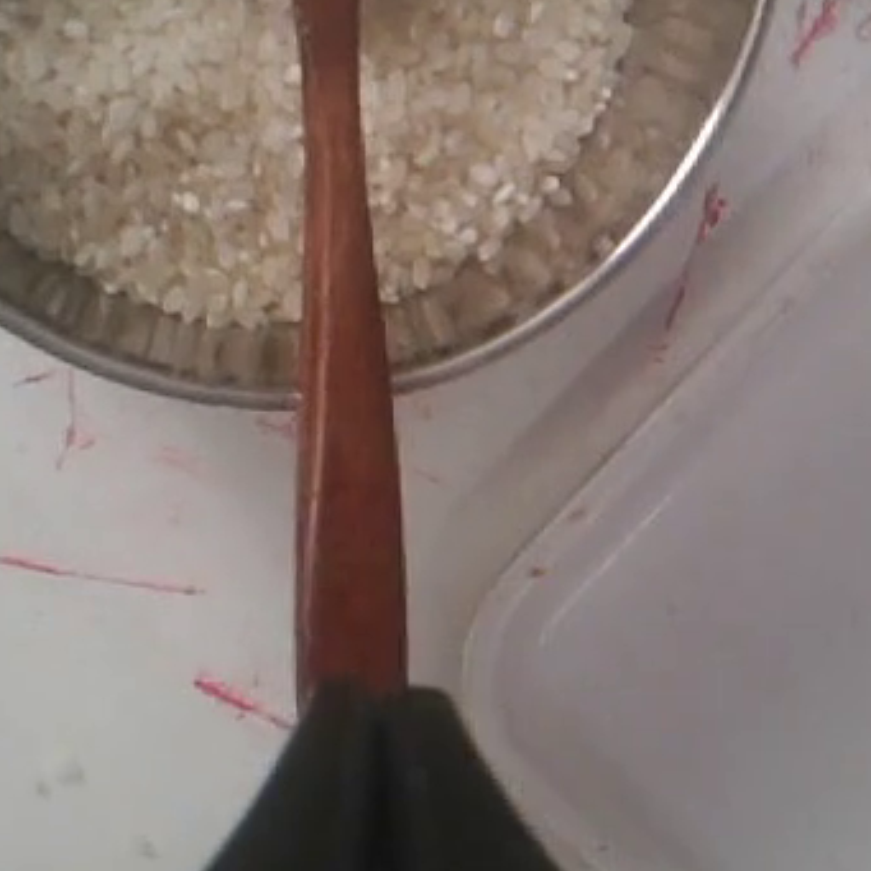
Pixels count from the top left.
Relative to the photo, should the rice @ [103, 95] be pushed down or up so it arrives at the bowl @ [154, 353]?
down
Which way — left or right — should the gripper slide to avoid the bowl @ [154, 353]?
right
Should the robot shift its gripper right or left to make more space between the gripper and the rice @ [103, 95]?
right
